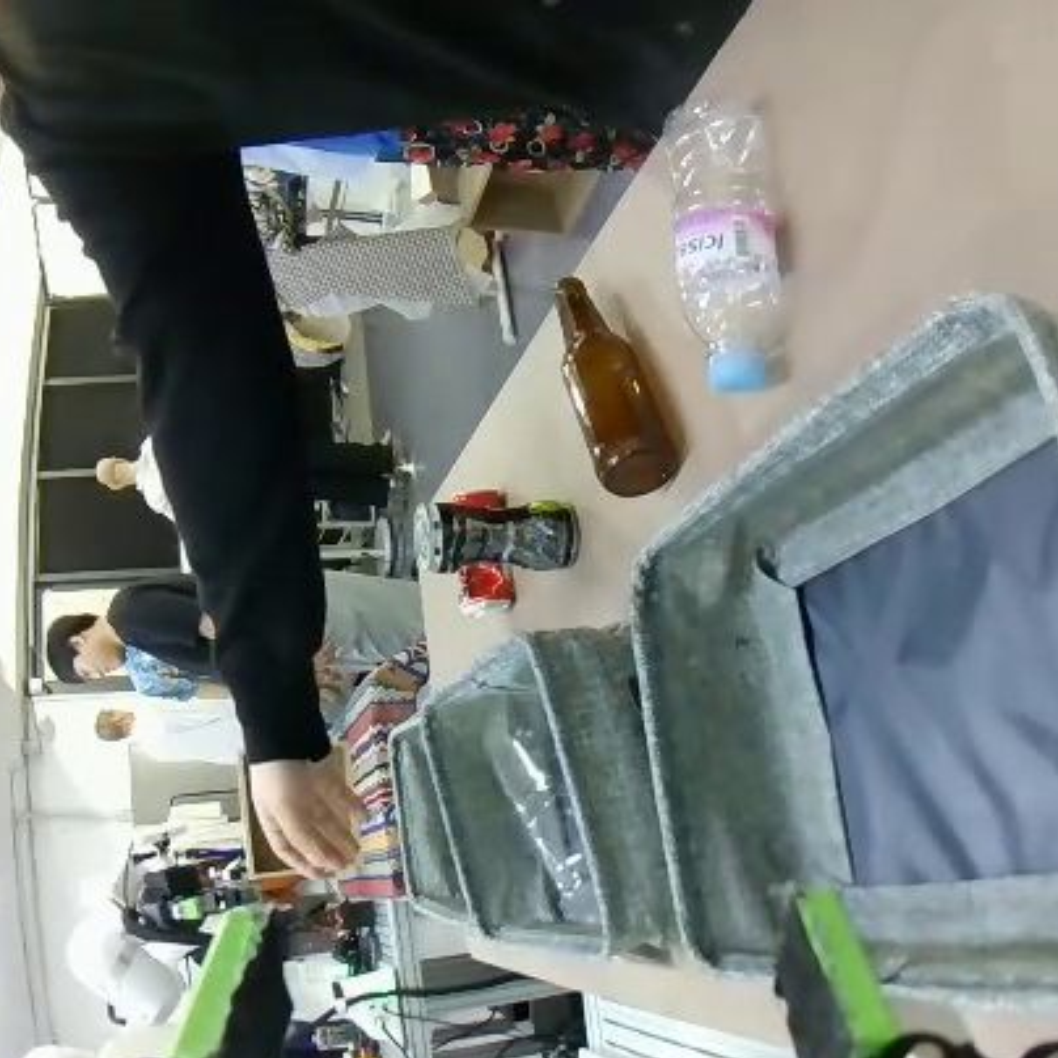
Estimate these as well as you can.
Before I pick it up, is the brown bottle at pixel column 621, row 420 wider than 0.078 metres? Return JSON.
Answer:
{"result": false}
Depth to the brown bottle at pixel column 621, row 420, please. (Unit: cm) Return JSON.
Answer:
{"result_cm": 60.1}
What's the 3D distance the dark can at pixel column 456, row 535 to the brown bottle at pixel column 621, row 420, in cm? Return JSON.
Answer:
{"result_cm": 19.3}
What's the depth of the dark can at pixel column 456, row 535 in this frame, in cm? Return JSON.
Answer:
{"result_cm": 74.4}
